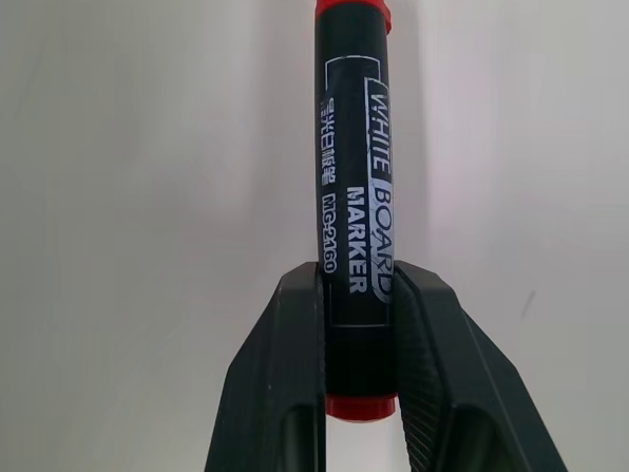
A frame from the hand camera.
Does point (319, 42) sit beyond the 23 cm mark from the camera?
No.
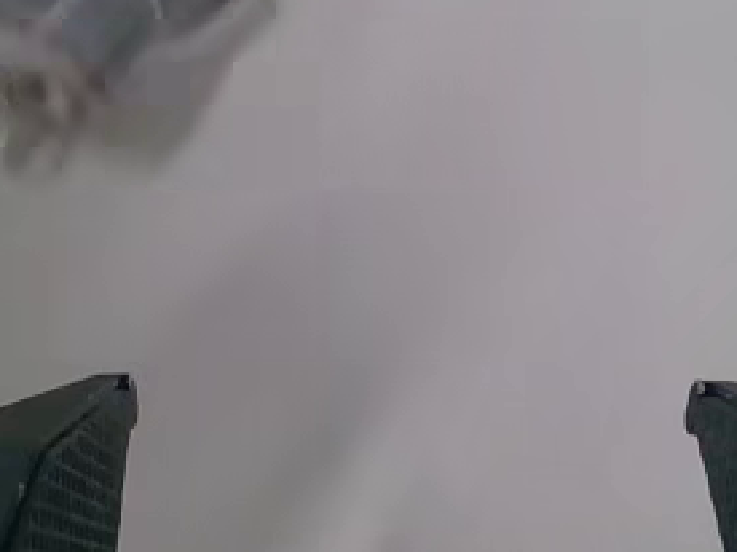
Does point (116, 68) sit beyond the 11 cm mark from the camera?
Yes.
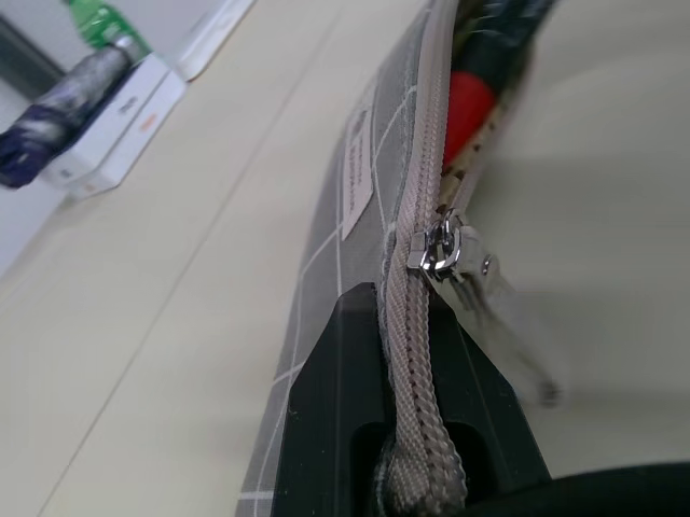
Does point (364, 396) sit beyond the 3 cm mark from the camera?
Yes.
